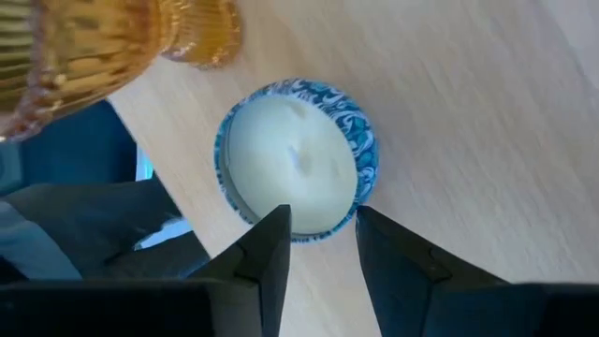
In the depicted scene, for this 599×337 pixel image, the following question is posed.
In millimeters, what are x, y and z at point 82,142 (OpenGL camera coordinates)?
(-629, 71, -880)

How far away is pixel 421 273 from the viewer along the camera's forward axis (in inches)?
2.43

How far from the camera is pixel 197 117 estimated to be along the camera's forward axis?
16.2 centimetres

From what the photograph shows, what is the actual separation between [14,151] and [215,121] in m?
1.203

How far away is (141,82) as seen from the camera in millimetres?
170

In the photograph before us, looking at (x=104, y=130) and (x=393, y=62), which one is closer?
(x=393, y=62)

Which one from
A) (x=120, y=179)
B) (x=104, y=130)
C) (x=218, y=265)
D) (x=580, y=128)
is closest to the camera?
(x=218, y=265)

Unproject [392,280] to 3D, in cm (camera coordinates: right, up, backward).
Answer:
(2.4, -2.8, -7.5)

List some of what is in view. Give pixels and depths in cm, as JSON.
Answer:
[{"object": "amber holder", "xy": [103, 42], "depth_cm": 7.9}]

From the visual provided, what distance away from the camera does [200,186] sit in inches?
6.94

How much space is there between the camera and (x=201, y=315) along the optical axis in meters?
0.035

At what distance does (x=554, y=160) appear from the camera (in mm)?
106

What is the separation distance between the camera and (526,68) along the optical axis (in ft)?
0.332

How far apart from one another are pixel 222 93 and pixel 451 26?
0.103 meters

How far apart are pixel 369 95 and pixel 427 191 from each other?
4.7 cm

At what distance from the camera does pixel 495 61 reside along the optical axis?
10.4 centimetres

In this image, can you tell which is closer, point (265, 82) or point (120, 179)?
point (265, 82)

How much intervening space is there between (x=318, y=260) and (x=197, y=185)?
81 mm
